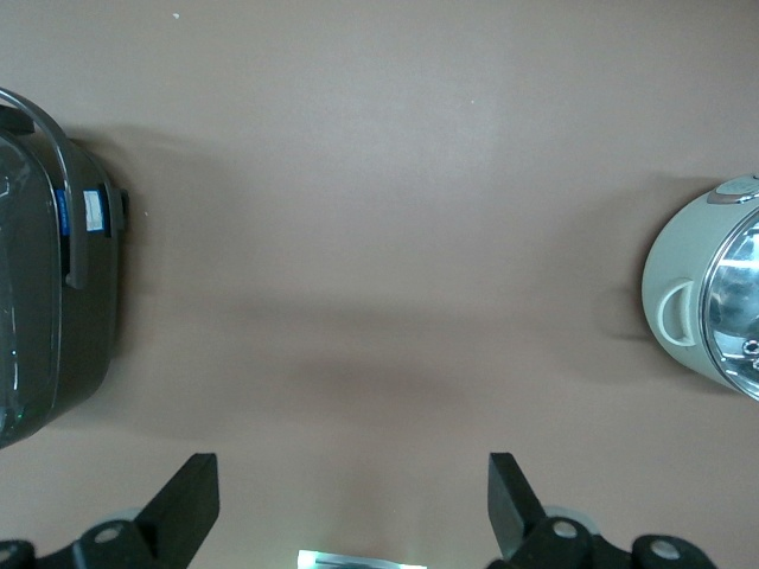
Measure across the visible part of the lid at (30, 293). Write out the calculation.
Real size ≈ 28.4 cm
Edge pixels: (30, 154), (30, 427)
Apparent size = 427 − 154 = 273 px
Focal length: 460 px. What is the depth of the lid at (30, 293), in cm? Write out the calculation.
Distance from the camera = focal length × real size / apparent size = 460 × 28.4 / 273 = 47.9 cm
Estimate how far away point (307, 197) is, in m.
0.589
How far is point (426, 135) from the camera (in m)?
0.572
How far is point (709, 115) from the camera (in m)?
0.560
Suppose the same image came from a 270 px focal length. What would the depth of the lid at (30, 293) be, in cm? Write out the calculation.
Distance from the camera = focal length × real size / apparent size = 270 × 28.4 / 273 = 28.1 cm
